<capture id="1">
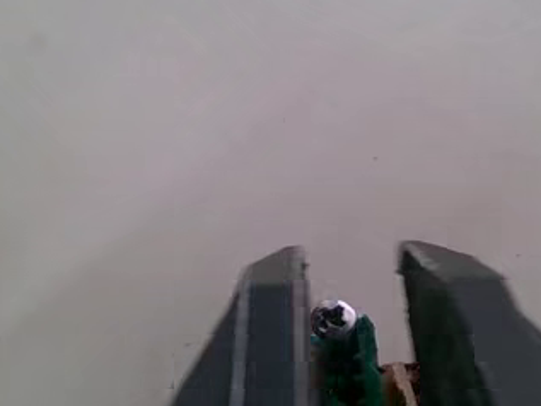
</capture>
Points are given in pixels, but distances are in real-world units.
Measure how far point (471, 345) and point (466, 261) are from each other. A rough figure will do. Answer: Approximately 0.02 meters.
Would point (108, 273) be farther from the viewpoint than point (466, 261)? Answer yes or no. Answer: Yes.
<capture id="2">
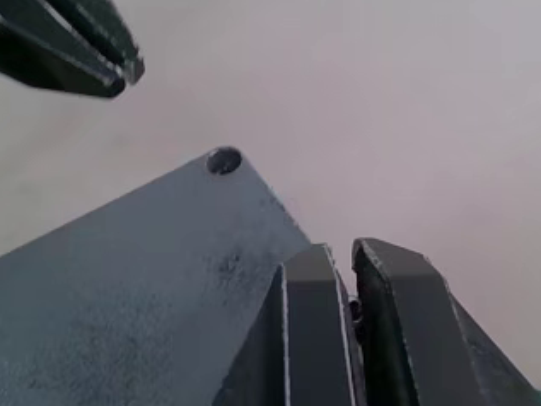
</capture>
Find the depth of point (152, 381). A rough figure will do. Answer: Approximately 0.12 meters.
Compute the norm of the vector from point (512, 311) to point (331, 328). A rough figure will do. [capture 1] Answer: Approximately 0.03 meters.
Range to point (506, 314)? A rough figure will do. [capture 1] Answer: Approximately 0.07 meters.
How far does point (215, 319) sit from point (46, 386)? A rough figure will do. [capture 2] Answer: Approximately 0.03 meters.
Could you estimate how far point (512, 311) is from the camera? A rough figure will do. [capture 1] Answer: Approximately 0.07 meters.
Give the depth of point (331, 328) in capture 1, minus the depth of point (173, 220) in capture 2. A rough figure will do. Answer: -0.04 meters.
